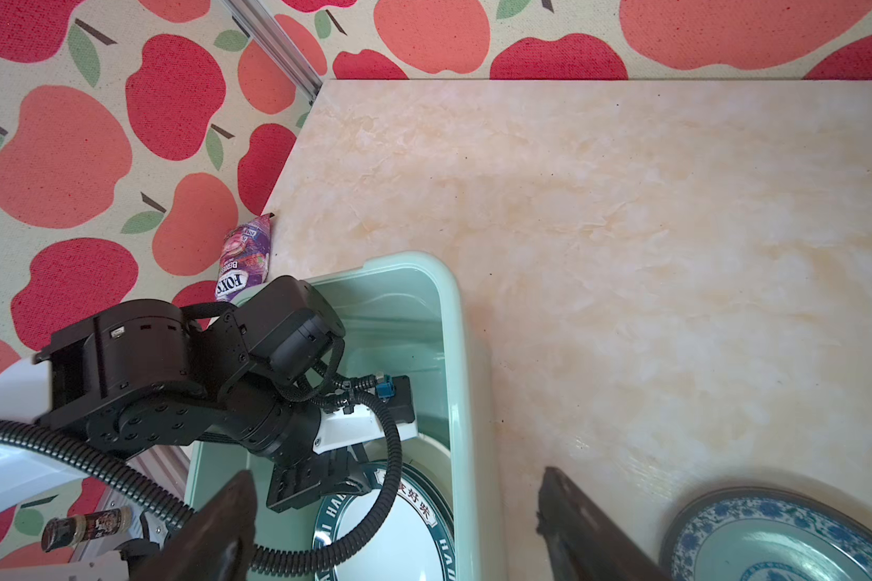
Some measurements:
(1) Could you work out the full three-part move from my fingertips to the teal floral plate @ (781,554) in cm? Round it. Digits only. Count right and down and forward as positive.
Solution: 29, 20, 9
(2) In this image, how far are the gripper's fingertips from the mint-green plastic bin @ (454,323) in cm? Round it. Digits only.
Solution: 15
